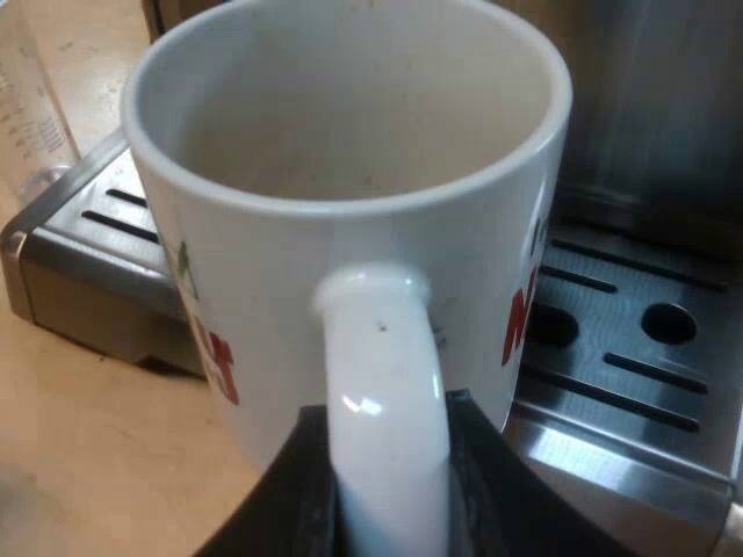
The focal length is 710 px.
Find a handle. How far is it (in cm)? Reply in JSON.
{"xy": [388, 428], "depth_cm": 9.2}
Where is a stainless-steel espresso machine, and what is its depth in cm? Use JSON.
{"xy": [625, 418], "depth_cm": 22.9}
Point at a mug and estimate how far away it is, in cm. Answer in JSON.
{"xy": [346, 159], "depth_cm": 18.9}
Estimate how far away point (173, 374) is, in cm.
32.1
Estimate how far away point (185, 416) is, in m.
0.306
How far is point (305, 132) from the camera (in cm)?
18.0
